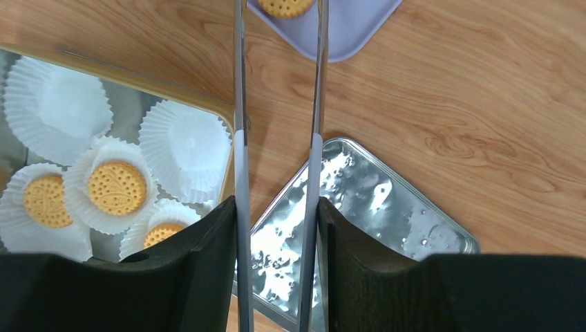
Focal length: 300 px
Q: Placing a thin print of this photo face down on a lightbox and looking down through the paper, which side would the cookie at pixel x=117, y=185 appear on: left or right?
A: right
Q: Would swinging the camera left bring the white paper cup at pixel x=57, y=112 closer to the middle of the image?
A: yes
